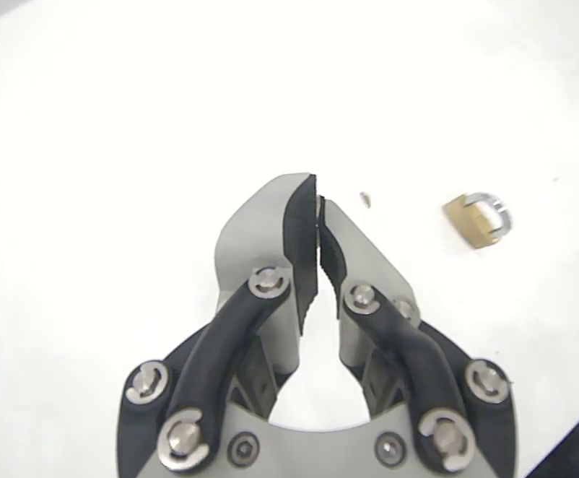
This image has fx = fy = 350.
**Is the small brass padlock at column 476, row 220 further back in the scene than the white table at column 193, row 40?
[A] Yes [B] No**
[B]

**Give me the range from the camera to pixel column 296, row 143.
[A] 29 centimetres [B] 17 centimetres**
[A]

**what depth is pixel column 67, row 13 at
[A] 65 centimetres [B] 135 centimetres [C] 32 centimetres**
[C]

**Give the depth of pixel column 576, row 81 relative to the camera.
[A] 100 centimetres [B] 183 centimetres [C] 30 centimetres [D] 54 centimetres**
[C]

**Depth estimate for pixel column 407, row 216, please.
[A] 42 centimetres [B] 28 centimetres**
[B]

